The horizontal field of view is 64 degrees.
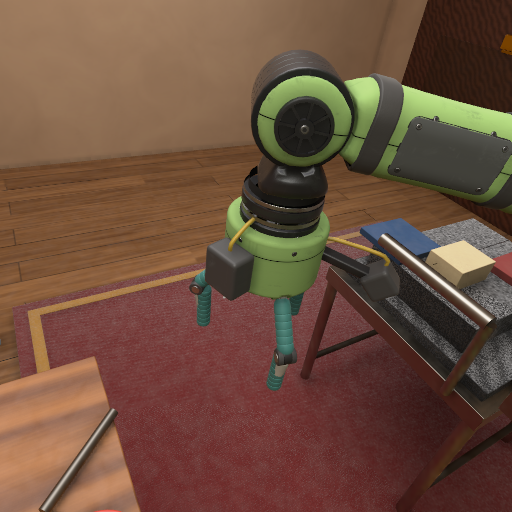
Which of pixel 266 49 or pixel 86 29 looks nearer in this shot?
pixel 86 29

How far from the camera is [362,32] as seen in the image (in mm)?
3171

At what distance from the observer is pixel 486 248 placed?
1.176m

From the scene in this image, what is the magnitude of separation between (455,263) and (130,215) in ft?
5.749

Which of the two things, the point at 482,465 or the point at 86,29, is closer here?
the point at 482,465

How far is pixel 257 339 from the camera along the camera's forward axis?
161.7cm

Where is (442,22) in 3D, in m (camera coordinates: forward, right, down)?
(2.686, 1.234, -1.545)

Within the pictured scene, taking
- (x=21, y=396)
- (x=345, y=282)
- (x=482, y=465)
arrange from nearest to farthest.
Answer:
(x=21, y=396), (x=345, y=282), (x=482, y=465)

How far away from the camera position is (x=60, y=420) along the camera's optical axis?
0.489 m

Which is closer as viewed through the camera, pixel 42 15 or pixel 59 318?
pixel 59 318

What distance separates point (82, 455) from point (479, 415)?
2.568 feet

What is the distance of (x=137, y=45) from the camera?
2458 millimetres

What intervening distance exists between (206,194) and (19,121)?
116.5 centimetres

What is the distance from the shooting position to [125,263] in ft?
6.325

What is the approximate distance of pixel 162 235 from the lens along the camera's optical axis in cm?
214.3

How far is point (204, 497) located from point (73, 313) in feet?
2.863

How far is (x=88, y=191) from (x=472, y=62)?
2511 millimetres

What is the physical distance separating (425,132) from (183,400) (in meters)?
1.292

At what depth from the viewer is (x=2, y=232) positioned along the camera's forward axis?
6.570 feet

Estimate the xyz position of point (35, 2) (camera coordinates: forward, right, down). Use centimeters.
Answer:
(211.0, -114.6, -131.8)

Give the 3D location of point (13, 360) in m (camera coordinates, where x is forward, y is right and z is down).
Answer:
(1.438, -0.859, 0.370)

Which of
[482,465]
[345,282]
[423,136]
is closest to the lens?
[423,136]

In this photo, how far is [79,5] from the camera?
2207mm
